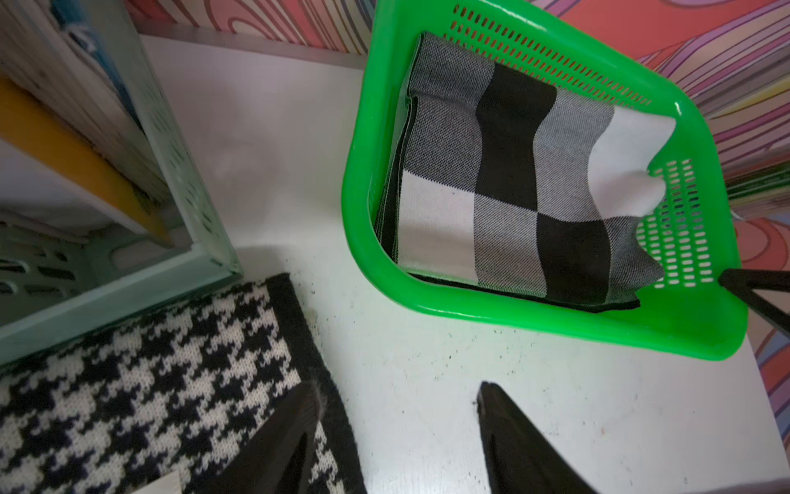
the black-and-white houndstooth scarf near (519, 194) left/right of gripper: right
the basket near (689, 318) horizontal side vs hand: right
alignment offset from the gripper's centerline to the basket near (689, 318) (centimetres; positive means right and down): (29.3, 9.8)
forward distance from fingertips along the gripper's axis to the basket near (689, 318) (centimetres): 15.1
